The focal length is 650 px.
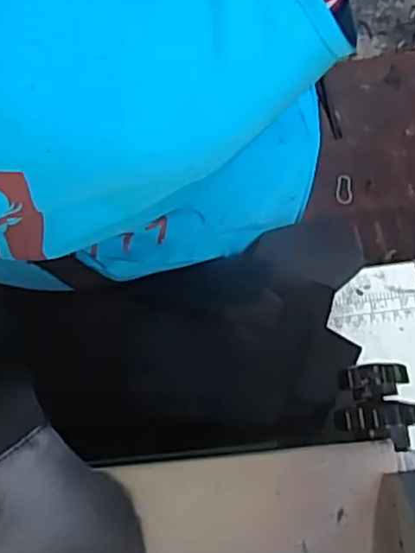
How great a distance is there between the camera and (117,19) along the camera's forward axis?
0.171 m

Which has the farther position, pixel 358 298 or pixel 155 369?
pixel 358 298

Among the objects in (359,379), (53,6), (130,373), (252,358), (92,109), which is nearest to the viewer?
(53,6)

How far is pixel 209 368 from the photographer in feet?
1.453

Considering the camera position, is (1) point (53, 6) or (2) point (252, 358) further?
(2) point (252, 358)

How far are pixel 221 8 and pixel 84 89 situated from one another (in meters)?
0.045

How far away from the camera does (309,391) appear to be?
0.471 meters

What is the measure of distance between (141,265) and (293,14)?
10.43 inches

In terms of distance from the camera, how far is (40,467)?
0.299 meters

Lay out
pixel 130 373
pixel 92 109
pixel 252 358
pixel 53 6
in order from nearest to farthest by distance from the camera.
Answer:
pixel 53 6 < pixel 92 109 < pixel 130 373 < pixel 252 358

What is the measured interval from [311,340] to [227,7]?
0.349 meters

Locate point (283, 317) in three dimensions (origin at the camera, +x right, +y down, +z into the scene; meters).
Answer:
(0.056, 0.031, 0.490)

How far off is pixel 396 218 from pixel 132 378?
105.8cm

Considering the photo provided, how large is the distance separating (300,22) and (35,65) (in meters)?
0.074

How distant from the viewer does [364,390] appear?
375 mm

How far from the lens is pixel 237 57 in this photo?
0.187m

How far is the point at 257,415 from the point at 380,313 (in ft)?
0.578

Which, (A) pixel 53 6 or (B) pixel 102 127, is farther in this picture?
(B) pixel 102 127

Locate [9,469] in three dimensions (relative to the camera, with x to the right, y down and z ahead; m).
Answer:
(-0.092, 0.090, 0.293)

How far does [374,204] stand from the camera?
136.7 cm

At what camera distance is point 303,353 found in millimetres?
482

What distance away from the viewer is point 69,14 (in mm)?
168

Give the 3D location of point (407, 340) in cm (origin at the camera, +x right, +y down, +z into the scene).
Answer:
(16.5, 5.4, 55.7)
